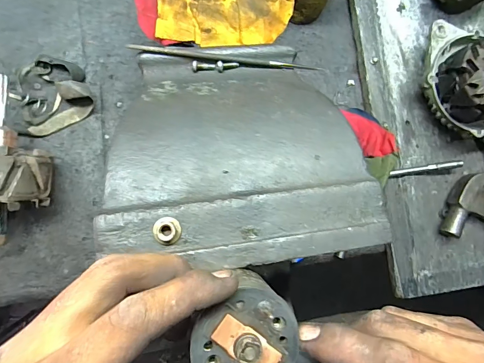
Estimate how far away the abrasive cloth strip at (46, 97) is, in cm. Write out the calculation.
Edge pixels: (9, 97), (94, 97)
Physical size ≈ 11.1 cm
Size in pixels = 94 − 9 = 85 px
Focal length ≈ 340 px
Depth = focal length × physical size ÷ size in pixels = 340 × 11.1 ÷ 85 = 44.4 cm
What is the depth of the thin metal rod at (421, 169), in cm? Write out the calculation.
Edge pixels: (388, 175), (463, 164)
Physical size ≈ 11.1 cm
Size in pixels = √((463 − 388)² + (175 − 164)²) = 76 px
Depth = focal length × physical size ÷ size in pixels = 340 × 11.1 ÷ 76 = 49.7 cm
